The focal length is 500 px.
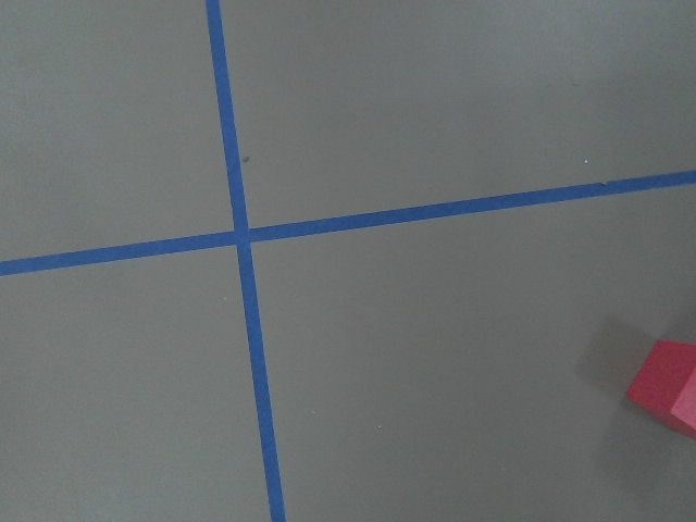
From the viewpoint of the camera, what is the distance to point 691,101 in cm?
38.3

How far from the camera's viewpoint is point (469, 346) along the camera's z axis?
1.206 ft

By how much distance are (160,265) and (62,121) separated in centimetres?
12.7

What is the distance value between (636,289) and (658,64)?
0.17 m

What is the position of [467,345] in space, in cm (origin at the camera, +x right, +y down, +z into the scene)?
(8.7, 6.0, 36.7)

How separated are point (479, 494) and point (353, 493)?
0.295ft

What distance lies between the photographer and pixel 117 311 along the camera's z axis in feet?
1.18

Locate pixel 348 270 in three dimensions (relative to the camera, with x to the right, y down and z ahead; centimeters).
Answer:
(0.0, 0.5, 36.7)

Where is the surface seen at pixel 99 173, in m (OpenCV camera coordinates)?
(-0.179, -0.065, 0.364)

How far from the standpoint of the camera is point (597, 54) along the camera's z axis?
0.38 metres

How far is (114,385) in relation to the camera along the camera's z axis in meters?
0.36

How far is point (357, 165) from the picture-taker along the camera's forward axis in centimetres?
37.1

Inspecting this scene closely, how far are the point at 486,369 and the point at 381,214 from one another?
136 millimetres

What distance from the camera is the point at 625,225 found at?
1.234 ft

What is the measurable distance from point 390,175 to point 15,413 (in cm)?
31.6

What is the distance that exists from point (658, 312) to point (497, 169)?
16.0 cm

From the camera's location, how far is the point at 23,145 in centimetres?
36.3

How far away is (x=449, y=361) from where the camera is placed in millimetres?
366
